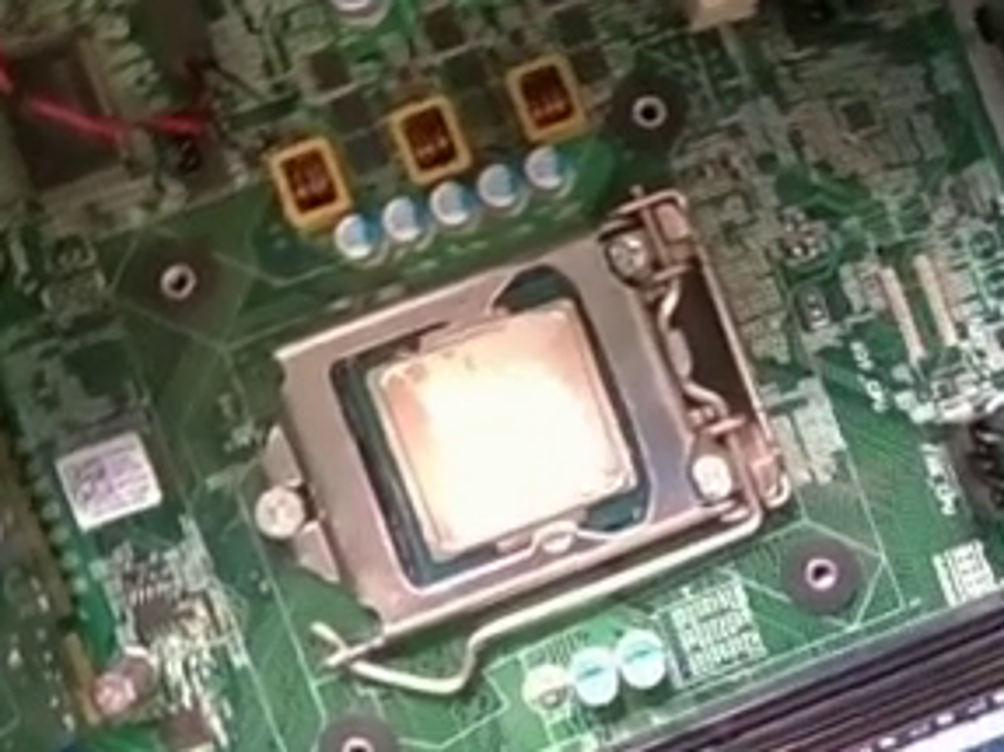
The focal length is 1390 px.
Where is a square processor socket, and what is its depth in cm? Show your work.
Location: (505, 435)
Edge pixels: (396, 466), (606, 390)
Apparent size = √((606 - 396)² + (466 - 390)²) = 223 px
Physical size ≈ 3.3 cm
Distance = focal length × physical size / apparent size = 1390 × 3.3 / 223 = 20.6 cm
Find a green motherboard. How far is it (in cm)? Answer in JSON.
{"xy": [505, 162], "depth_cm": 20.8}
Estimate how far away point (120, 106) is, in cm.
20.5
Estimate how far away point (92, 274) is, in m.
0.205
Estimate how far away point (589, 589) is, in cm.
20.5
